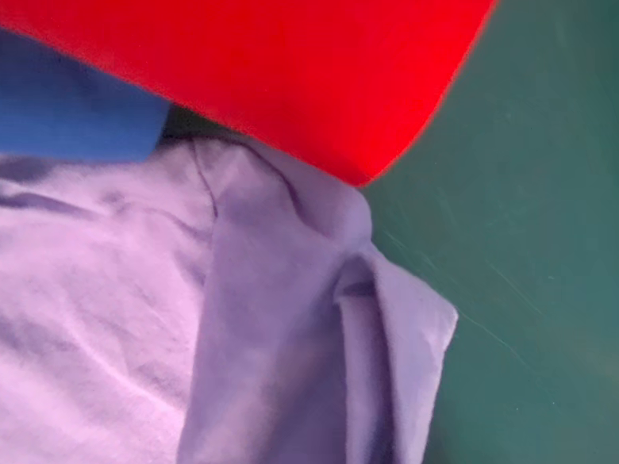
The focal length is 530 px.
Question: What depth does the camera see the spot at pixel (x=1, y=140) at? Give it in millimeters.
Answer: 93 mm.

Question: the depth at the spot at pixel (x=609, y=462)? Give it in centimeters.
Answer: Somewhere near 33.8 cm.

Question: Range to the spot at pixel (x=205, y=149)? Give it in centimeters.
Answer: 14.7 cm.

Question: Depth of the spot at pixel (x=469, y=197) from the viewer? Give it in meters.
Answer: The spot at pixel (x=469, y=197) sits about 0.199 m away.

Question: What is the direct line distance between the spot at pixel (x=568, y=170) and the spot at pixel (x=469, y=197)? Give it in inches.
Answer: Around 2.1 in.

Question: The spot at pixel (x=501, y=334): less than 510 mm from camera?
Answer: Yes.

